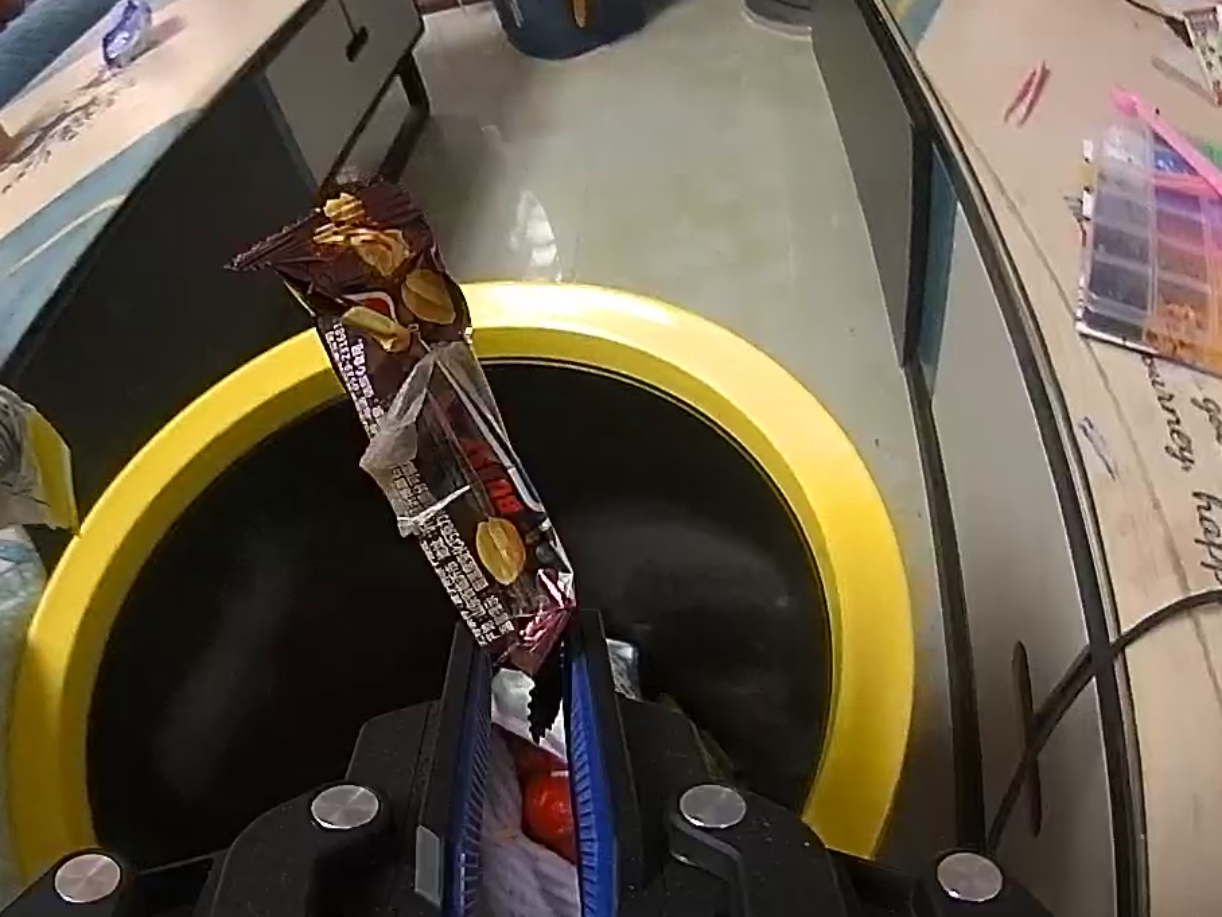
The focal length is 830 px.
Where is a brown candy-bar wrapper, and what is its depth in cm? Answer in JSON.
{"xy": [362, 261], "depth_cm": 11.0}
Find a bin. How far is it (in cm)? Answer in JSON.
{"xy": [234, 607], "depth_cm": 31.5}
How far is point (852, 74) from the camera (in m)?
0.752
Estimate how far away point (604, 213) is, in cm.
119.5
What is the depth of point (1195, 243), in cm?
28.5
